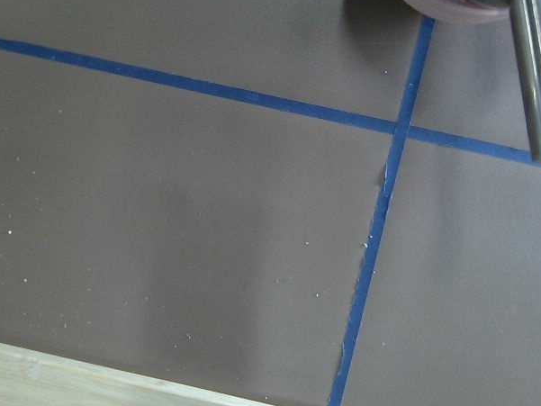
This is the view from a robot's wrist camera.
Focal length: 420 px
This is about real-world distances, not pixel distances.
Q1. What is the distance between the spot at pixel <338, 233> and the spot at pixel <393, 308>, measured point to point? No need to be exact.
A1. Roughly 75 mm in a straight line.

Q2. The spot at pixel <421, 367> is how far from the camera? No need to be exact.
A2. It's roughly 337 mm from the lens.

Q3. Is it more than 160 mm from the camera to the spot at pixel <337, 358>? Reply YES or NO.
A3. YES.

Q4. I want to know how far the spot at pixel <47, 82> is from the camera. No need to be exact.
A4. 343 mm or so.

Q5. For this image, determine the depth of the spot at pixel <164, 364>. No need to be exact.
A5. It's roughly 347 mm from the lens.

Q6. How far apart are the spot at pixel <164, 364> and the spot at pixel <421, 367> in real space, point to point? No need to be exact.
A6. About 211 mm, straight-line.

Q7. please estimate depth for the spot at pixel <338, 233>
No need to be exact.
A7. I'd estimate 336 mm.

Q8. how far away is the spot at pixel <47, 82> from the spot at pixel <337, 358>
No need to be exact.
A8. About 330 mm, straight-line.

